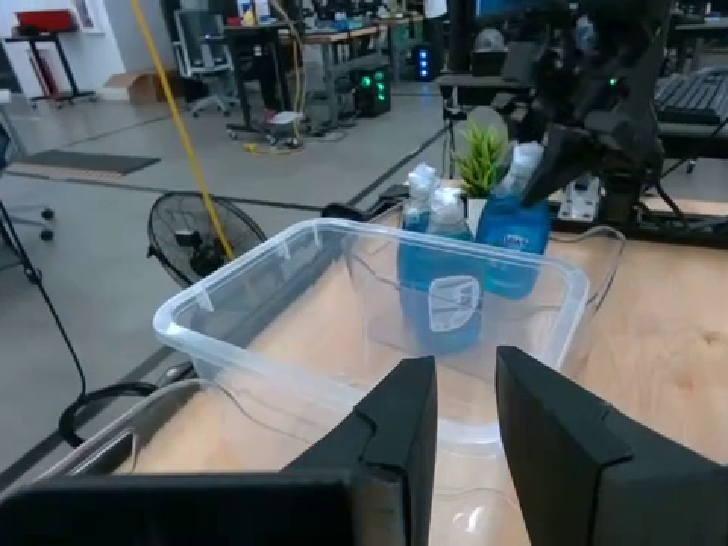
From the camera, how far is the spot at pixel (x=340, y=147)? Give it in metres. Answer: about 4.452 metres
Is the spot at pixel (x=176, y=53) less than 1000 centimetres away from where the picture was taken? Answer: yes
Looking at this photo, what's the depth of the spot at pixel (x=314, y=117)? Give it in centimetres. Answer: about 509.4 centimetres
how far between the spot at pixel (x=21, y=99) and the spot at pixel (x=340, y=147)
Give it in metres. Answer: about 4.266 metres
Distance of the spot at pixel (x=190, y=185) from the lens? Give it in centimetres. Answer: about 384.3 centimetres
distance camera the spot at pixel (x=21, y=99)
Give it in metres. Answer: about 6.178 metres
